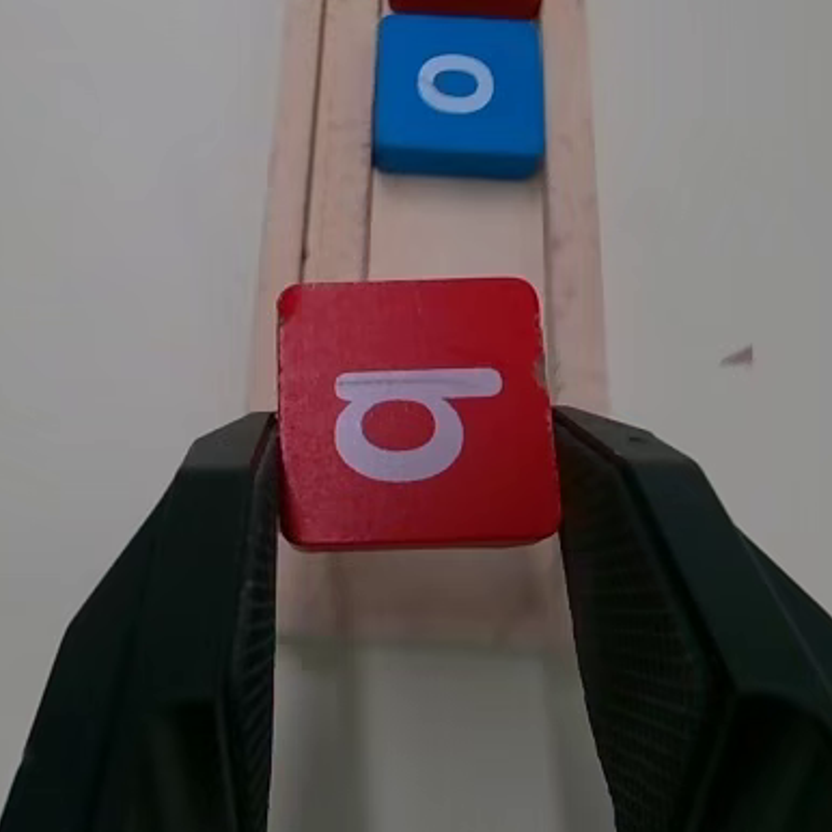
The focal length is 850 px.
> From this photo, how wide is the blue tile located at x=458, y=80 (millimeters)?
About 31 mm.
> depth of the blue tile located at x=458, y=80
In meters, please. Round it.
The depth is 0.16 m.
